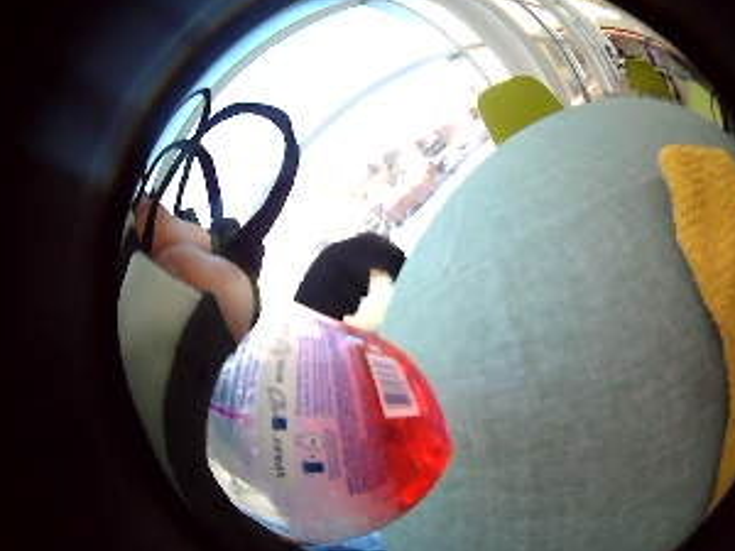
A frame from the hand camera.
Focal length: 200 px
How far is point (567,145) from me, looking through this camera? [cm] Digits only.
12.3
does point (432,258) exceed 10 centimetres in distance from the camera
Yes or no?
yes
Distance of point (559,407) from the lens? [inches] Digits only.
2.3
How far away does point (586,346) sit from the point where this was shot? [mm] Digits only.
59
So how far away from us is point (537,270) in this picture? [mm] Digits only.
116
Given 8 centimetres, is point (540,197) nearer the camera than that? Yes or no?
no
